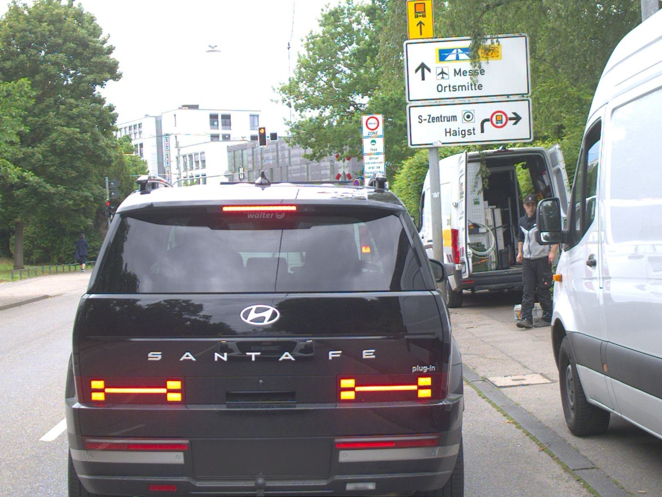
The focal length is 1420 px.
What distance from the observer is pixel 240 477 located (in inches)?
237

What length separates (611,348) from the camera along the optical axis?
839 cm

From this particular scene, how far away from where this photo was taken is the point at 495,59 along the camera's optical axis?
897 inches

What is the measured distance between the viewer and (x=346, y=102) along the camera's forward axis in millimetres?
63379

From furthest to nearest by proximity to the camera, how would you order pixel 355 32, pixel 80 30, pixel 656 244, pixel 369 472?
pixel 355 32
pixel 80 30
pixel 656 244
pixel 369 472

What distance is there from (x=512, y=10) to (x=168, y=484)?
2044cm

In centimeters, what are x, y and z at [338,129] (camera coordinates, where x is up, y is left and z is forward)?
(509, -33, 6128)

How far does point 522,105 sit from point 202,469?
57.7 feet

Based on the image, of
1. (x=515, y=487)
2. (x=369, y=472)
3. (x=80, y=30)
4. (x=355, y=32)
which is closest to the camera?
(x=369, y=472)

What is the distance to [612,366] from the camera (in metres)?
8.50

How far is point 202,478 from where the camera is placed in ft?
19.5

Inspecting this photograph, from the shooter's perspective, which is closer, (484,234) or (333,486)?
(333,486)

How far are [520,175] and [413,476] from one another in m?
20.0

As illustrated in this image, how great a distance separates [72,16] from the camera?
58982 mm

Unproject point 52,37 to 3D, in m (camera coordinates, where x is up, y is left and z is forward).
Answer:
(8.65, 11.55, 58.55)

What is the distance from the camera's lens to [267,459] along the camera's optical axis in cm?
608

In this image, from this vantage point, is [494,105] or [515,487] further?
[494,105]

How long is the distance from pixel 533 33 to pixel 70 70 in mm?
35398

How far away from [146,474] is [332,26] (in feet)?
193

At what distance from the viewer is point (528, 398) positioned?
1221 centimetres

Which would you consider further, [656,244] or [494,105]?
[494,105]

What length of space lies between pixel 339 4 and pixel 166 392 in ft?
189

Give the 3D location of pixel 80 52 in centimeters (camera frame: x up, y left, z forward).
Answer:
(804, 1037, 5859)
